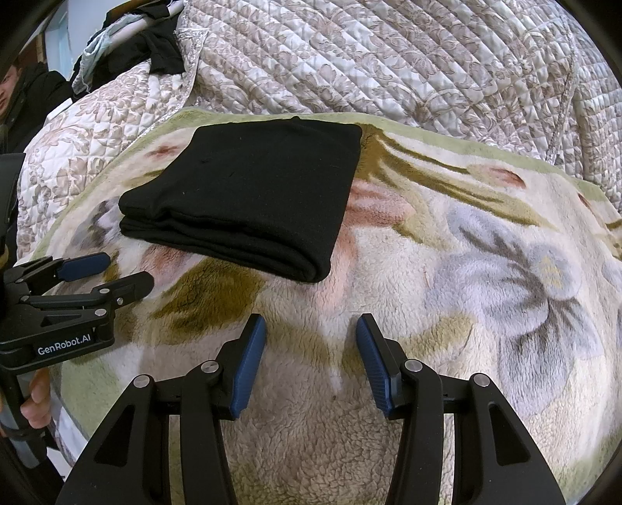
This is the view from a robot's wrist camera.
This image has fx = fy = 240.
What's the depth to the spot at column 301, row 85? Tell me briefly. 346 millimetres, roughly.
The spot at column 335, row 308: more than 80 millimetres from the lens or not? Yes.
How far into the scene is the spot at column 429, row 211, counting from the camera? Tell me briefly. 178 millimetres from the camera.
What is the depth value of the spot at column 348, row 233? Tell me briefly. Depth: 162 millimetres.
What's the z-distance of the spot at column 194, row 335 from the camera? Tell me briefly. 114 millimetres or so.
